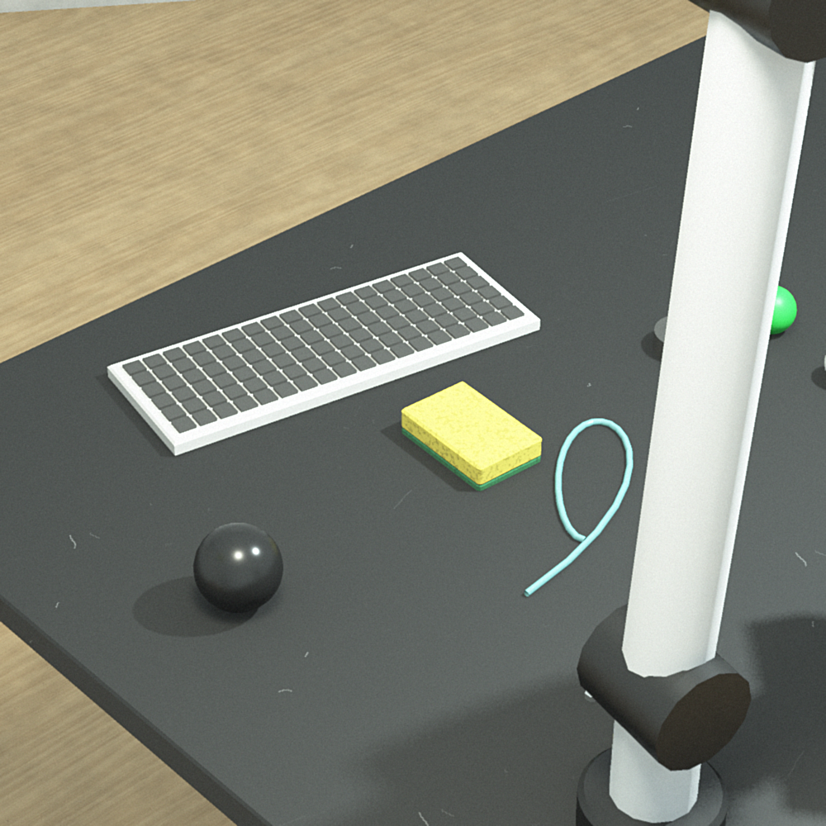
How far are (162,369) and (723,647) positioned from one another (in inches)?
21.66

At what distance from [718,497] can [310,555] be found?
495 mm

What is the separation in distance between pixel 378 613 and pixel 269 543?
3.88 inches

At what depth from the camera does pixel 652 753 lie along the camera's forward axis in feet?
4.367

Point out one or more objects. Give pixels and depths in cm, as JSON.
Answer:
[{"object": "keyboard", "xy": [319, 352], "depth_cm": 185.8}, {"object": "sponge", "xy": [471, 436], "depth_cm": 174.8}]

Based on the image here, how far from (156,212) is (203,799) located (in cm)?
139.4

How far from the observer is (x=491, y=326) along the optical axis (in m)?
1.894

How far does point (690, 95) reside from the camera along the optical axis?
227.3 centimetres

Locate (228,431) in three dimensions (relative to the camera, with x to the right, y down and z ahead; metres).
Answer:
(-0.152, 0.015, 1.781)

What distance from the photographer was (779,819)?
1445 mm

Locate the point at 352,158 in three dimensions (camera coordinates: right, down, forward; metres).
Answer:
(-0.109, -0.459, 3.891)

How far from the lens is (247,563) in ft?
5.152

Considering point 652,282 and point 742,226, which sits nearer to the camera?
point 742,226

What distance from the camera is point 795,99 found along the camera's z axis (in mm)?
1107

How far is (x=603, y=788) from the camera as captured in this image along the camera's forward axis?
1.420 m

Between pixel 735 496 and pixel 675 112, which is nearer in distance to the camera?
pixel 735 496

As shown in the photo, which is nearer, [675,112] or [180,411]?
[180,411]

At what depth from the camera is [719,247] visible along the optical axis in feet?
3.782
